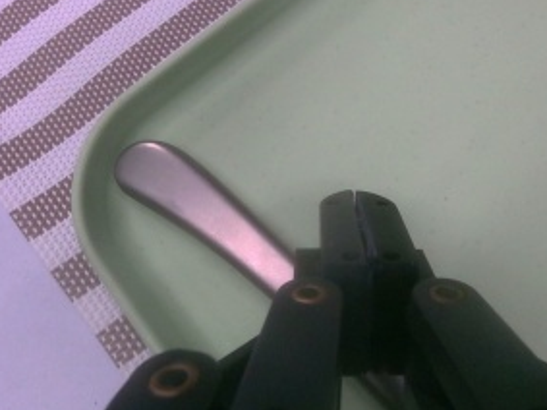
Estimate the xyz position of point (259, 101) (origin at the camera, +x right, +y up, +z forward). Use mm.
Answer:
(-4, 31, 127)

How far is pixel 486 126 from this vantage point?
0.116 metres

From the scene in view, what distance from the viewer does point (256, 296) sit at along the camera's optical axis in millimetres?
115

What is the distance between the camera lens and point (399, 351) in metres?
0.076

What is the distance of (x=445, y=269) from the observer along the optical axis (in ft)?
0.358

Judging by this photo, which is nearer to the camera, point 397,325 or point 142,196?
point 397,325

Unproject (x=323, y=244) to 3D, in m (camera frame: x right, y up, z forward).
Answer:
(0.010, -0.008, 0.081)

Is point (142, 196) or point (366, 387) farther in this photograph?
point (142, 196)

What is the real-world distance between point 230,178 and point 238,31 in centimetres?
4.4

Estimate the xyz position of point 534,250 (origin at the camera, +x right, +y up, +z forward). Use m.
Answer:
(0.070, -0.012, 0.107)

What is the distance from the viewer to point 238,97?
0.420ft

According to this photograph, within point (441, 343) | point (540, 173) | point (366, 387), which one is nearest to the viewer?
point (441, 343)

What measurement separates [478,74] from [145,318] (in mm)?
115

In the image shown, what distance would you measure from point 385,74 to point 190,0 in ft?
0.234

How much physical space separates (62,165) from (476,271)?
4.96 inches

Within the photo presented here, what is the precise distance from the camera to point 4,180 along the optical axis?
5.36 inches

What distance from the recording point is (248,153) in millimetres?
124

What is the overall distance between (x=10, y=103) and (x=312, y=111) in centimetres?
9.9

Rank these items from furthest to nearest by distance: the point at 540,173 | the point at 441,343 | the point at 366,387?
the point at 540,173, the point at 366,387, the point at 441,343

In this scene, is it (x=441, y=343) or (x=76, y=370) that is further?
(x=76, y=370)

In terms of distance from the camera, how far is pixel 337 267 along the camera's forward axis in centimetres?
7.6

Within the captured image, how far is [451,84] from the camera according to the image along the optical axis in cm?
12.0
